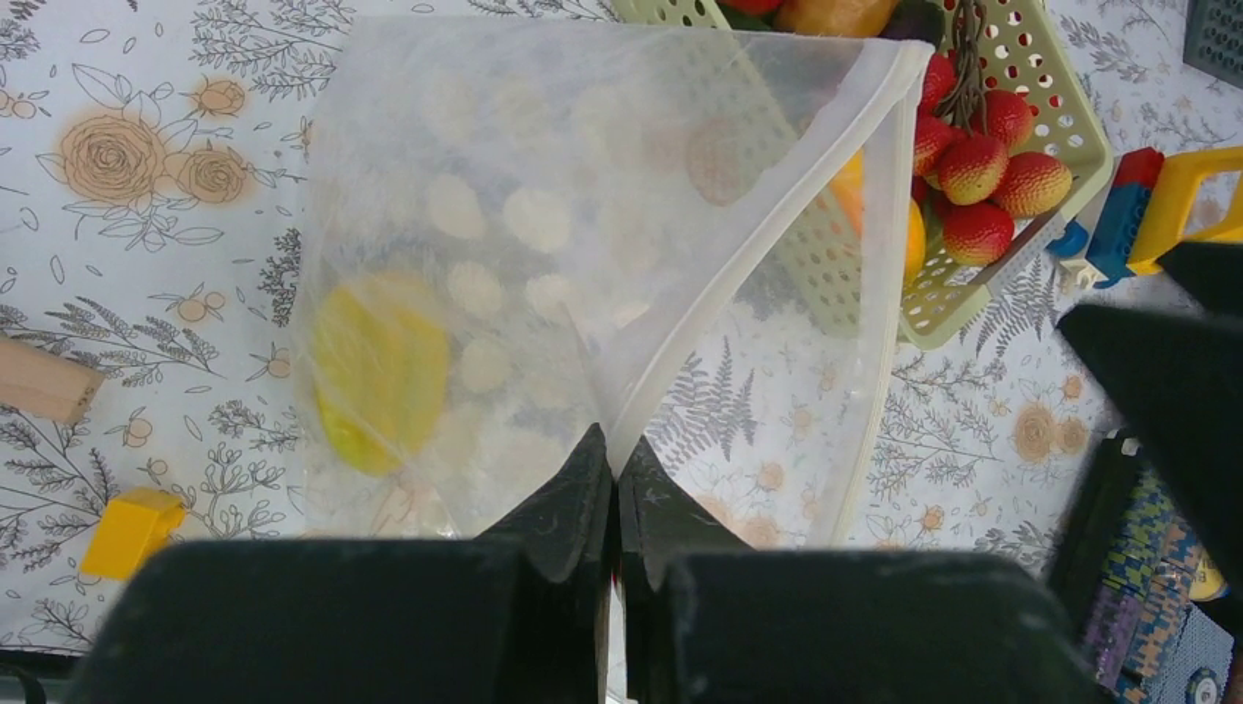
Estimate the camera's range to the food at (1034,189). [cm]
35.6 centimetres.
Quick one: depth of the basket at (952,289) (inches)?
14.8 inches.
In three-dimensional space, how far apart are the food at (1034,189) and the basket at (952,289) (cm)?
6.9 centimetres.
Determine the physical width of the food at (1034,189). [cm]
3.5 centimetres.
